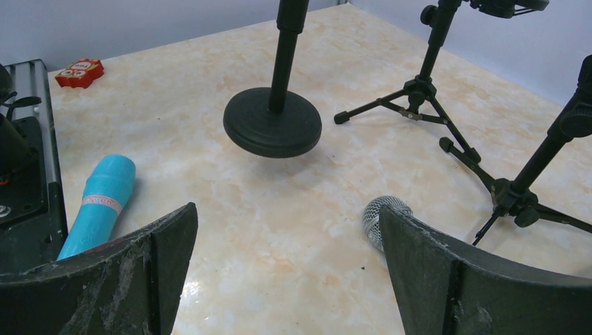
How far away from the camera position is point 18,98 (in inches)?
18.87

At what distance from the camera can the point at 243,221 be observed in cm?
33.2

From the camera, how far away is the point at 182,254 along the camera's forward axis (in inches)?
5.02

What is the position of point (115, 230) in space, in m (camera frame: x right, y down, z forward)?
(-0.194, 0.066, 0.322)

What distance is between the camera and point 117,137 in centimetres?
42.6

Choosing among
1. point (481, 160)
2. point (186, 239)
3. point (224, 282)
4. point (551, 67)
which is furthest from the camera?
point (551, 67)

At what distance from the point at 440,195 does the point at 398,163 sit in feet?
0.212

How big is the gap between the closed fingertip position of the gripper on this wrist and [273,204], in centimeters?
20.2

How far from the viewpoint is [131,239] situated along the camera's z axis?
0.097 meters

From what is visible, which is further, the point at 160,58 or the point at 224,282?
the point at 160,58

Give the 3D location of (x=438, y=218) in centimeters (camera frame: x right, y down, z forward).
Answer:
(16.0, 5.5, 33.8)

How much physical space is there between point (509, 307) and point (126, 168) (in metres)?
0.366

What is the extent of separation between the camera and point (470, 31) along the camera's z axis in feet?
1.972

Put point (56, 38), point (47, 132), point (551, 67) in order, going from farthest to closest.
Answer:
point (56, 38) → point (551, 67) → point (47, 132)

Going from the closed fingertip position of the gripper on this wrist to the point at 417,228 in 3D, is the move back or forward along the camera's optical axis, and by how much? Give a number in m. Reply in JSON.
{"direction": "back", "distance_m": 0.041}

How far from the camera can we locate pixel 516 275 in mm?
66

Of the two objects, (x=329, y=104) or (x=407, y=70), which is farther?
(x=407, y=70)

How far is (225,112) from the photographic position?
1.057 ft

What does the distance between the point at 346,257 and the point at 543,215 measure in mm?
211

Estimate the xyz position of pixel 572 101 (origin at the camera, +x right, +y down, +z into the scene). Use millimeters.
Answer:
(214, -53, 231)

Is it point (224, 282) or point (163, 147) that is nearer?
point (224, 282)

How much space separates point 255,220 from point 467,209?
0.795 ft

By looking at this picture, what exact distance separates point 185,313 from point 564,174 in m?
0.476

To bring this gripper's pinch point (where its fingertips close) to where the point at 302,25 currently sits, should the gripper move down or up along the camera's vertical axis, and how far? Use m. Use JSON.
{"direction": "up", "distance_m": 0.146}

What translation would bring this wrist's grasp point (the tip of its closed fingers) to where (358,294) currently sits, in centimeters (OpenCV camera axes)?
(6.2, 9.6, 13.0)

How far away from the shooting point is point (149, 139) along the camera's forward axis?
423mm

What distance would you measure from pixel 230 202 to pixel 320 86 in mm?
275
